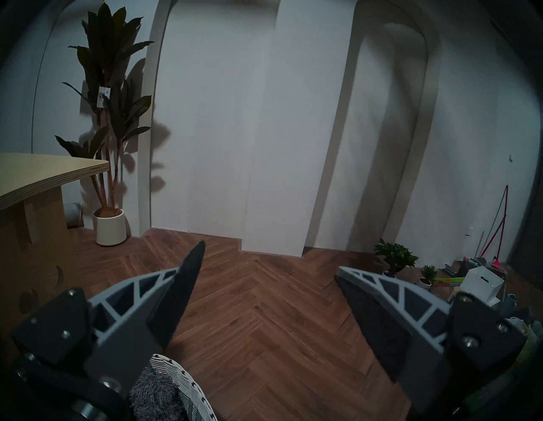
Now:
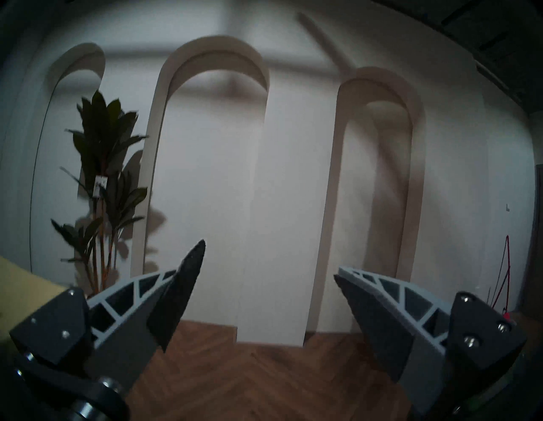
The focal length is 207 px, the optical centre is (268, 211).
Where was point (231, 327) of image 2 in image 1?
[236, 239]
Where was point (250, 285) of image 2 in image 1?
[256, 197]
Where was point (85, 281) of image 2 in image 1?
[92, 195]
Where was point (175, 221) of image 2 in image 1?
[179, 136]
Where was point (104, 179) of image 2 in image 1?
[108, 90]
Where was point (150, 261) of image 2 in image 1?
[156, 176]
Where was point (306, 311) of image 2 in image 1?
[307, 225]
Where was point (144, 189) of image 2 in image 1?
[148, 98]
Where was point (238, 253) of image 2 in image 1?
[244, 168]
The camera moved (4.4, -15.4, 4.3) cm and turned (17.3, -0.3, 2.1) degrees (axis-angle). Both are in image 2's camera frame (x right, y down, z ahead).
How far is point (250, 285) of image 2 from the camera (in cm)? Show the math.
In image 1: (256, 197)
Lens distortion: small
Without the rotation = (256, 197) rotated by (-17.3, 0.3, -2.1) degrees = (257, 261)
Shift in y = 261 - 285 = -24 px
Pixels from centre = 261 - 211 = 50 px
Depth = (focal length * move down - pixels from centre * move ahead) / shift = (207 * (-15.4) - 50 * 4.3) / (-24) = (-3187.8 - 215) / (-24) = -3402.8 / (-24) = 141.8 cm
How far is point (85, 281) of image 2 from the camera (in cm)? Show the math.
In image 1: (92, 195)
Lens distortion: too large to triangulate
Depth by eye ≈ 130.8 cm
